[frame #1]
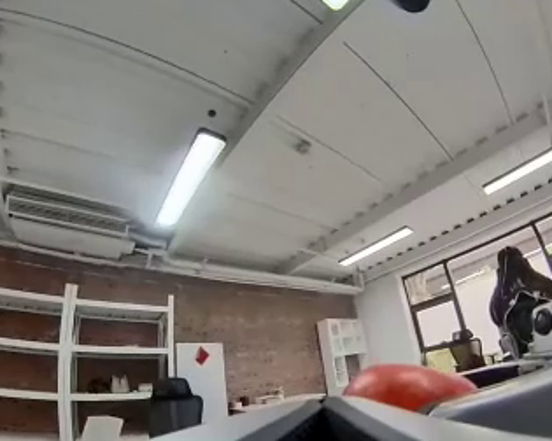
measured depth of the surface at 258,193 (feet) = 9.1
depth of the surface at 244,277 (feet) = 11.9
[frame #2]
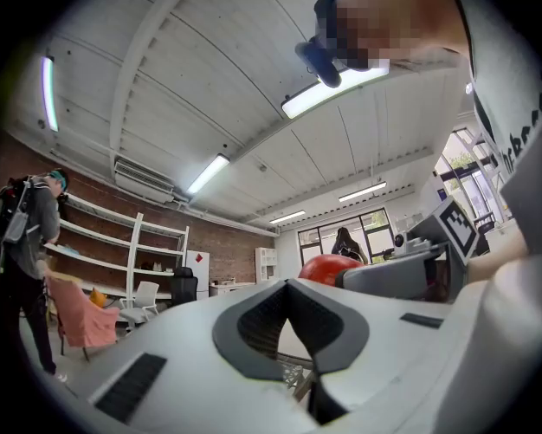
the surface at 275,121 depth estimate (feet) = 5.0
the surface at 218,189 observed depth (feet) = 9.4
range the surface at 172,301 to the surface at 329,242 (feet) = 15.6
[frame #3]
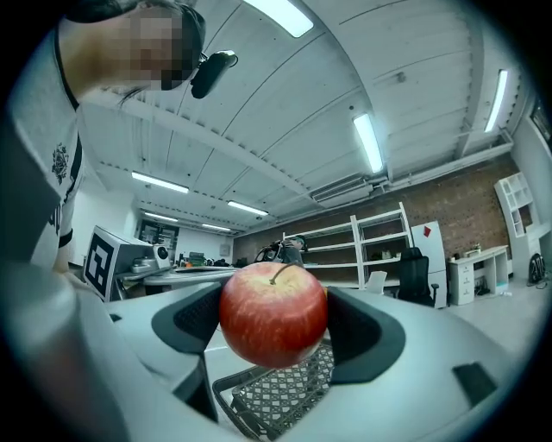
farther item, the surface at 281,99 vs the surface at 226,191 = surface at 226,191
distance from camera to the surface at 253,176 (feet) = 8.3
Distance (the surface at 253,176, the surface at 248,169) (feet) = 0.7
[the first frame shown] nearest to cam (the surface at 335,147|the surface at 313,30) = surface at 313,30
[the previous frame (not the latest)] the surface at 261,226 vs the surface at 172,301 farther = surface at 261,226
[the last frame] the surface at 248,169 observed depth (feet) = 7.7
